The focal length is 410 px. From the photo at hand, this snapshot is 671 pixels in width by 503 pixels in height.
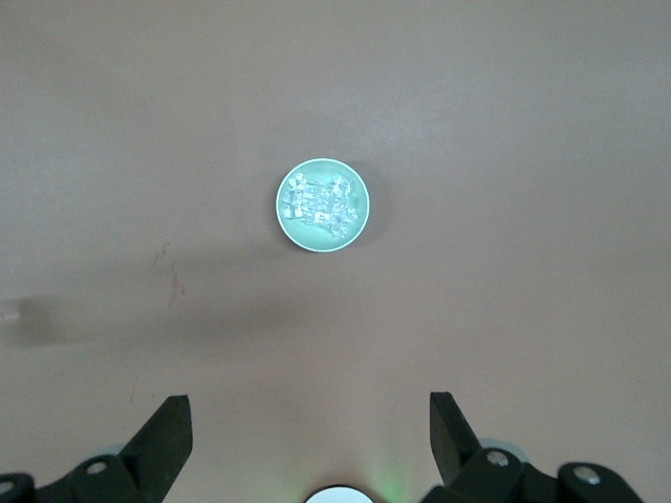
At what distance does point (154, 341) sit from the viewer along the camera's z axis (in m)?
0.662

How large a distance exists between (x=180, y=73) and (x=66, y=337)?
0.459m

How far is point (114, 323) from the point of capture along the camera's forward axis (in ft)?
2.147

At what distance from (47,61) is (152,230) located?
0.278 meters

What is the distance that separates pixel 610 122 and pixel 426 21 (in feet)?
1.082

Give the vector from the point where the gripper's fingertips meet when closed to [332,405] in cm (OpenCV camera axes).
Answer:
(0.2, 20.2, 53.3)

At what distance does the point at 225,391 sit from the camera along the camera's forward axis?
0.684 metres

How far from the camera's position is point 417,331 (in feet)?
2.228

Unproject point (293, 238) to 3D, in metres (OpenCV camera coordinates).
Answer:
(-0.066, -0.022, 0.599)

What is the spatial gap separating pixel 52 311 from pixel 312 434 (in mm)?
474

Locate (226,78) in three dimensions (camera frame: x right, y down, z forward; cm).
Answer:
(-16.3, -25.8, 59.5)

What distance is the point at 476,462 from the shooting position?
0.104m

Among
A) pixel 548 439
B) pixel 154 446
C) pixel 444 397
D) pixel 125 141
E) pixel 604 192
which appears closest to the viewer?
pixel 154 446

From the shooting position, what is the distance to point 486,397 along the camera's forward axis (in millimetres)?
708

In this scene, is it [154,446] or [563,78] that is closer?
[154,446]

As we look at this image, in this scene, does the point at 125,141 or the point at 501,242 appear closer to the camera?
the point at 125,141

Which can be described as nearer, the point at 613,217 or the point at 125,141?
the point at 125,141

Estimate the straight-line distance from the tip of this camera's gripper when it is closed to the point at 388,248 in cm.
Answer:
50.1

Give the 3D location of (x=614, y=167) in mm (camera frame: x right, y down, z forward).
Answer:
(444, -138, 644)

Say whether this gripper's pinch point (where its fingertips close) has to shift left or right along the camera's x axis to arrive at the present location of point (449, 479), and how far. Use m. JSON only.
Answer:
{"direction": "right", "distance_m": 0.046}

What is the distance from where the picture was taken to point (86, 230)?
2.051 ft

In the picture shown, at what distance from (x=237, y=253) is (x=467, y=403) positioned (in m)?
0.472

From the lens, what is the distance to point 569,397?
2.345 feet

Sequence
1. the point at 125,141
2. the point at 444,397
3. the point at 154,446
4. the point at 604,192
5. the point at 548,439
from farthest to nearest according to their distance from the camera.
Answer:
1. the point at 548,439
2. the point at 604,192
3. the point at 125,141
4. the point at 444,397
5. the point at 154,446

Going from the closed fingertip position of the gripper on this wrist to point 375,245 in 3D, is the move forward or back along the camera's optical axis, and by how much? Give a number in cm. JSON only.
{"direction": "forward", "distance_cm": 48.6}

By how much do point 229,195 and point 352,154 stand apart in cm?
20.0

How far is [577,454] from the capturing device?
737 millimetres
